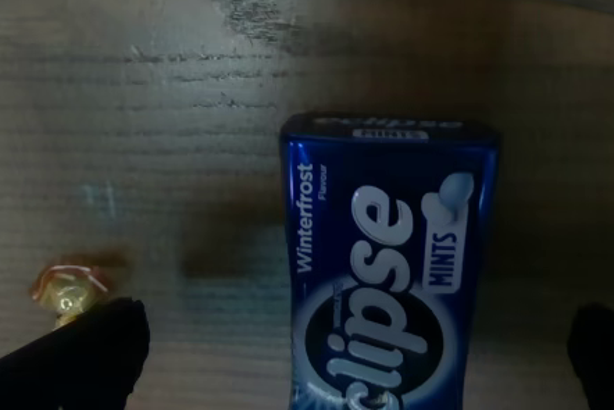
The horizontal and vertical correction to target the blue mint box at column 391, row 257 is 0.5 cm right and 2.2 cm up.
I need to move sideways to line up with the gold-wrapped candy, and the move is 7.0 cm left.
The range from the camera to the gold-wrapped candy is 10.7 cm.
